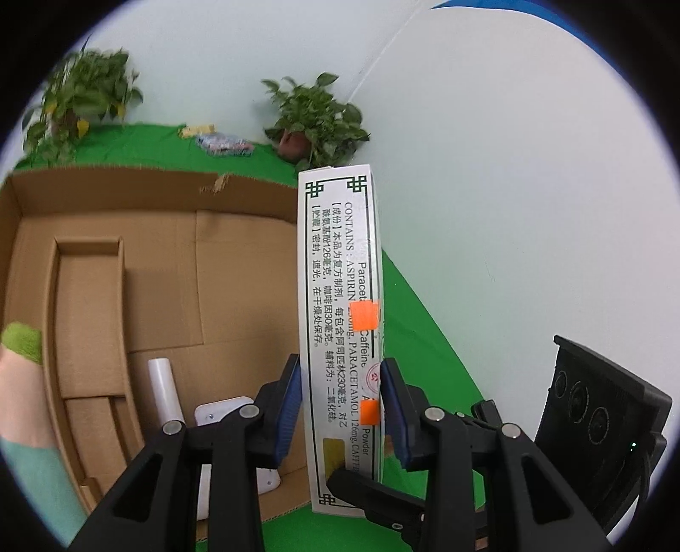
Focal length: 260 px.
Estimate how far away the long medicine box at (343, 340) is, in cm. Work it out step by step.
Physical size ~ 3.7 cm
Endpoints: (298, 342), (383, 340)
Size in pixels = sqrt((383 - 298)**2 + (342 - 340)**2) = 85 px
Depth = focal length * physical size / size in pixels = 260 * 3.7 / 85 = 11.3 cm
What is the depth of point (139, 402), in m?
0.17
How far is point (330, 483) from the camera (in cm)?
10.6
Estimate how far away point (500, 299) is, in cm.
50.8
